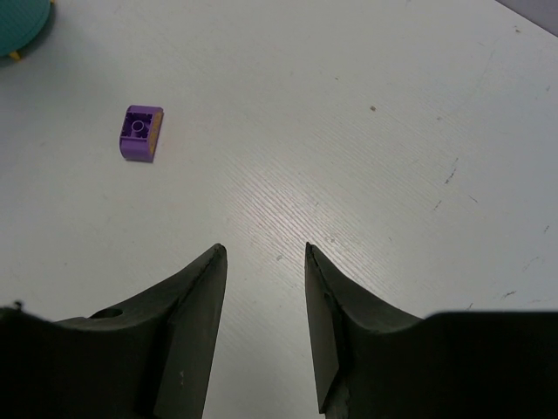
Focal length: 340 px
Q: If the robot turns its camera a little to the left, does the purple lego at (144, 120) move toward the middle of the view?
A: yes
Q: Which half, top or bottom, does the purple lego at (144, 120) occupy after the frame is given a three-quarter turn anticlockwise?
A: top
